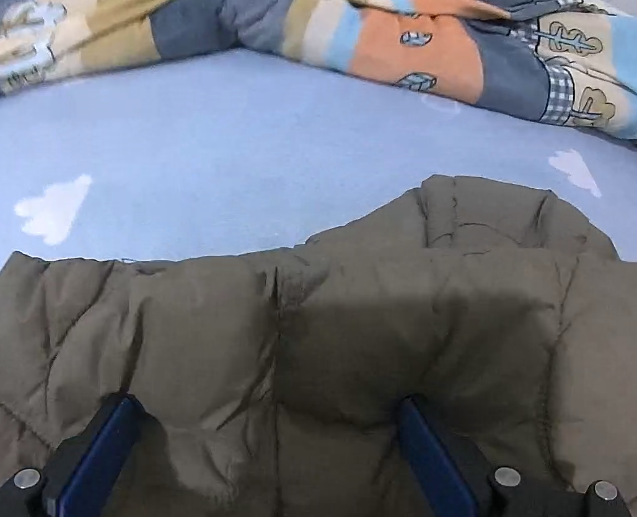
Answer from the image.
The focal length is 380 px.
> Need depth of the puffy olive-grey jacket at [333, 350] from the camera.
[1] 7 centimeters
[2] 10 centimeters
[2]
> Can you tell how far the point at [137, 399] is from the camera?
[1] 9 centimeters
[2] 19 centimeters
[1]
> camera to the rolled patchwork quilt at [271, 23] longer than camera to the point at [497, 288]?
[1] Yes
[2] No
[1]
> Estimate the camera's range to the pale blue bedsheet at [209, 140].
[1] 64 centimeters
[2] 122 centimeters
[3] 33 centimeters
[3]
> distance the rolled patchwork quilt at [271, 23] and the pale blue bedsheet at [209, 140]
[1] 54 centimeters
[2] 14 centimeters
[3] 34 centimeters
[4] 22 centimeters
[4]
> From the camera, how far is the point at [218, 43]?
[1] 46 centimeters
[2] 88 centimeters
[1]
